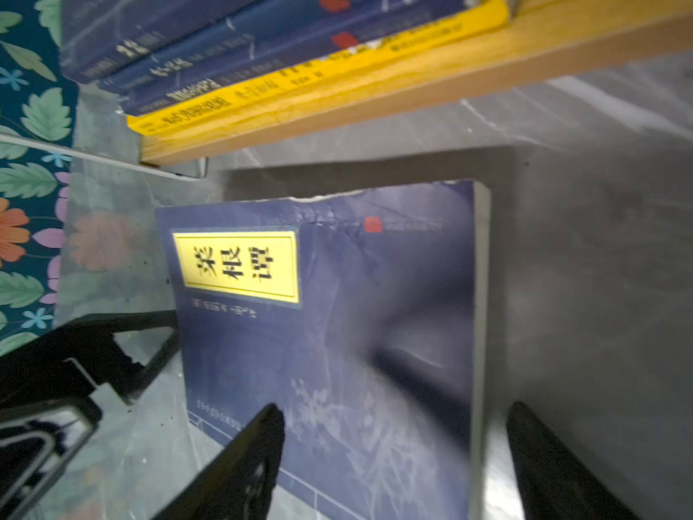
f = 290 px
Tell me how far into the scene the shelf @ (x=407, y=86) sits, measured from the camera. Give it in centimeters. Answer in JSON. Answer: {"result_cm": 8.2}
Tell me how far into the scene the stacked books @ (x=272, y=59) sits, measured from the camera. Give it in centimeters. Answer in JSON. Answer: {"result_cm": 9.2}
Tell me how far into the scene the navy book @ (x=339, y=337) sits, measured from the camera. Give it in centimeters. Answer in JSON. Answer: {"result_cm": 11.6}
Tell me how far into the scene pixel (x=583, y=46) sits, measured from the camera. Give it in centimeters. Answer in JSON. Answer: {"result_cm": 5.5}
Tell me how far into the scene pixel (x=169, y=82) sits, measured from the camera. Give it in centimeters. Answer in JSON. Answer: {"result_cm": 12.6}
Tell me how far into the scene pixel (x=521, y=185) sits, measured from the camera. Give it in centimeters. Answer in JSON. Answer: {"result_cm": 8.9}
